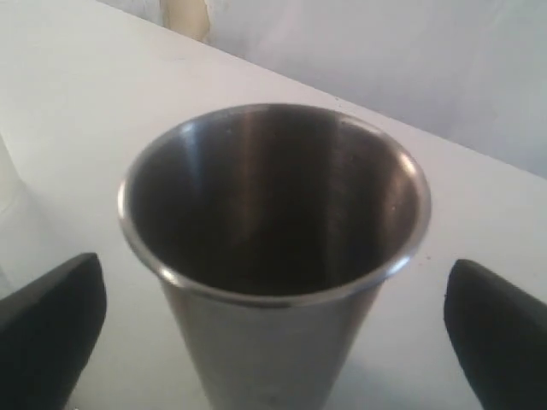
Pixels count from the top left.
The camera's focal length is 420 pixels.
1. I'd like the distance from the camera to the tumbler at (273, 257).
20.6 centimeters, roughly.
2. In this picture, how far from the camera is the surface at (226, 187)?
Looks like 17.7 centimeters.
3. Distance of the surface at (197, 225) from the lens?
I'd say 17.2 centimeters.
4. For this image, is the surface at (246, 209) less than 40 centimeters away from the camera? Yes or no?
yes
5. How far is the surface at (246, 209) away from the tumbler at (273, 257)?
Roughly 3.3 centimeters.
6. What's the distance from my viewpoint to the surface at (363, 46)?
About 43.2 centimeters.
